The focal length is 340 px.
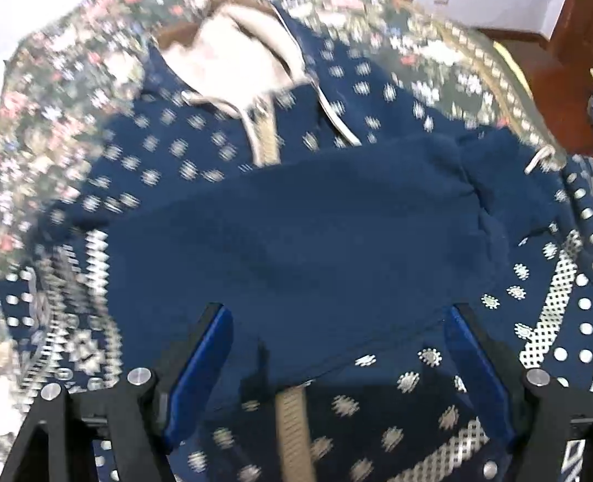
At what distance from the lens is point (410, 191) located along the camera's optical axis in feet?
0.654

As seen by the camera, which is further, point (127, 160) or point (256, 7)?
point (256, 7)

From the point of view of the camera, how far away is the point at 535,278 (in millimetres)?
175

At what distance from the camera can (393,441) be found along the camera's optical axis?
142mm

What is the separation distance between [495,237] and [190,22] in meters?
0.395

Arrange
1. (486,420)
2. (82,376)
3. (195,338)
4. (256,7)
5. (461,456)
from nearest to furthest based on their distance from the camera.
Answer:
1. (486,420)
2. (195,338)
3. (461,456)
4. (82,376)
5. (256,7)

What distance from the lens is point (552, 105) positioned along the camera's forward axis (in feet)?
3.701

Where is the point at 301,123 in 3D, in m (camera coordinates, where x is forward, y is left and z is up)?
(0.201, -0.002, 0.073)

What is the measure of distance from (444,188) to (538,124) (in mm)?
210

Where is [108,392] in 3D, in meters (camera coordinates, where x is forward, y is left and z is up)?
(0.070, 0.049, -0.038)

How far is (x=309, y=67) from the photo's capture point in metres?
0.226

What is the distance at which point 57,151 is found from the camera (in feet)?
0.980

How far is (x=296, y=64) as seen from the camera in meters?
0.230

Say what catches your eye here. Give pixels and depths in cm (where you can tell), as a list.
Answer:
- floral bedspread [62,75]
- navy patterned hooded jacket [315,229]: 20.1 cm

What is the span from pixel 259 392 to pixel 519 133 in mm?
327

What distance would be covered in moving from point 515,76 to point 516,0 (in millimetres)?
1734

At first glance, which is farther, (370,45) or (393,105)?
(370,45)

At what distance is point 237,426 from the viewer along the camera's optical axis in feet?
0.536
